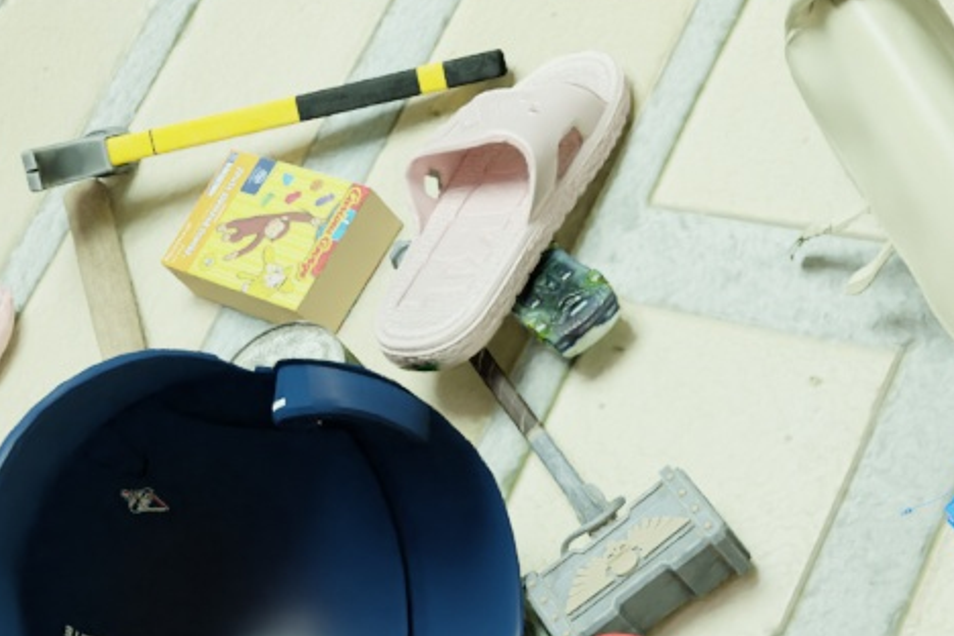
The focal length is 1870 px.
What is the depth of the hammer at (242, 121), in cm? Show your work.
Edges: (23, 173), (503, 56)
Real size across the line of sight ≈ 31.2 cm
Size in pixels = √((503 - 23)² + (173 - 56)²) = 494 px
Distance = focal length × real size / size in pixels = 1870 × 31.2 / 494 = 118.1 cm
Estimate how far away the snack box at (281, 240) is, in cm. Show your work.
Edges: (190, 210), (372, 276)
Real size across the line of sight ≈ 12.0 cm
Size in pixels = √((372 - 190)² + (276 - 210)²) = 194 px
Distance = focal length × real size / size in pixels = 1870 × 12.0 / 194 = 115.7 cm
